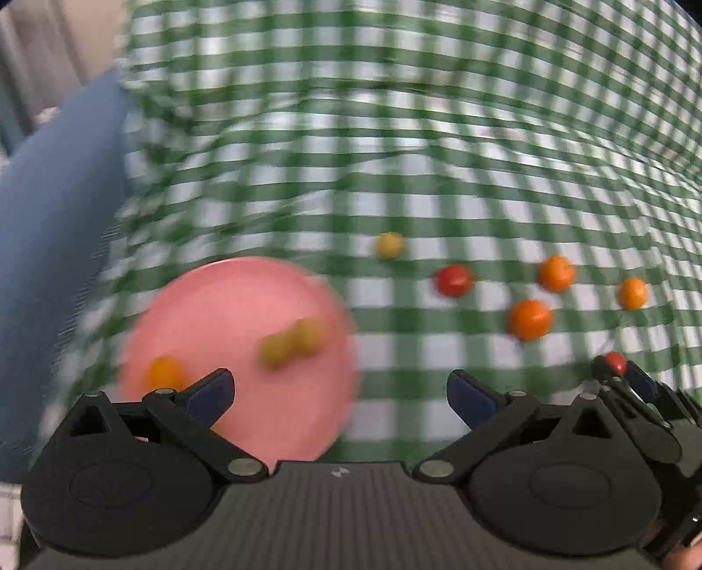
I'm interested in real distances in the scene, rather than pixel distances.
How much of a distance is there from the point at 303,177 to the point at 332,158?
51 millimetres

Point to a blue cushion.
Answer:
[48,228]

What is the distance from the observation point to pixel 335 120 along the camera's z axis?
435mm

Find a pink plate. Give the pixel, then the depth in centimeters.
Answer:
(246, 307), 28.5 centimeters

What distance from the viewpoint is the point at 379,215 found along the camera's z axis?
35.4 cm

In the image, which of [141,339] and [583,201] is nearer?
[141,339]

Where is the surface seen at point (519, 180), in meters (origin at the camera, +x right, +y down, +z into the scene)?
(0.240, -0.153, 0.377)

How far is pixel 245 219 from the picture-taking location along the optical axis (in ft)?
1.143

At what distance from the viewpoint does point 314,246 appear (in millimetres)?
331

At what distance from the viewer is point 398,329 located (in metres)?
0.284

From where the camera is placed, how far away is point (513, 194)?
36.4cm

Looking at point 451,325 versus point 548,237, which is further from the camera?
point 548,237

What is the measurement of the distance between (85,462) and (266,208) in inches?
13.29

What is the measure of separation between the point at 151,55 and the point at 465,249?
1.729ft

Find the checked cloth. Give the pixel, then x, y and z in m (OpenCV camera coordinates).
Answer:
(395,132), at (0.076, -0.233, 0.425)

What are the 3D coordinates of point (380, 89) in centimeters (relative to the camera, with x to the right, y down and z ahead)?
(6.0, -32.5, 44.3)

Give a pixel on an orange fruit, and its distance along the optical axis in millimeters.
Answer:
[163, 374], 227 millimeters

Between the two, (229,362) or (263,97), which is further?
(263,97)

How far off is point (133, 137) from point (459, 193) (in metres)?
0.405

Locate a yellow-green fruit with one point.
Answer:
(389,244)

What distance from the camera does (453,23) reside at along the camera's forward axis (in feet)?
1.156

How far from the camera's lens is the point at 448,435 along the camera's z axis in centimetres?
23.1
